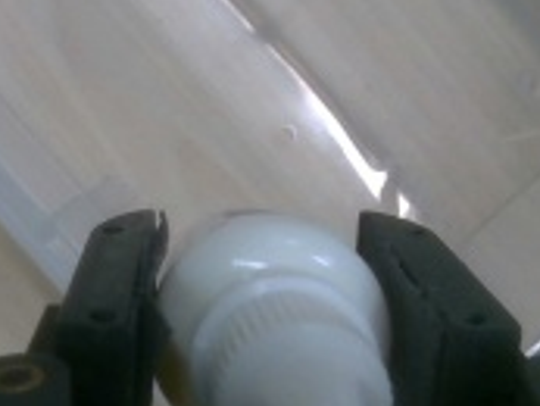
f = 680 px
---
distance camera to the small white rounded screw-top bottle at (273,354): 7.2 cm
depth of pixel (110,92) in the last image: 24.5 cm
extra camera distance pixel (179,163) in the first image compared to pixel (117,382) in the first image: 17.5 cm
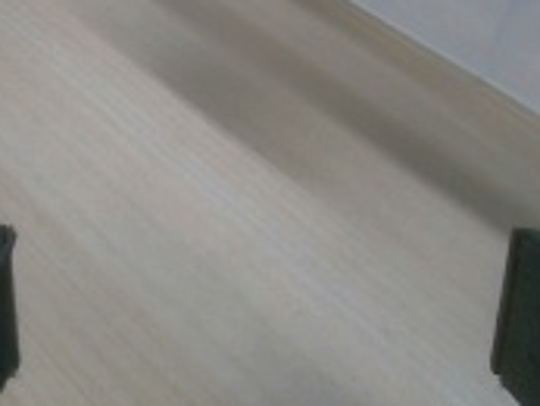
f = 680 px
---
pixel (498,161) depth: 17.9 cm
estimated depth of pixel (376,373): 15.2 cm
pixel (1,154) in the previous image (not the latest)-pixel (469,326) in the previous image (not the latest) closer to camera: pixel (469,326) in the previous image (not the latest)
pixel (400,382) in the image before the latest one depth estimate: 8.6 cm
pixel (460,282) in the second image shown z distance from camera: 16.3 cm
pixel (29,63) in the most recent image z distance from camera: 19.1 cm
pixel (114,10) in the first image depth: 24.4 cm
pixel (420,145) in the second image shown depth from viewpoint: 18.0 cm
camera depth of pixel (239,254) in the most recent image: 16.5 cm
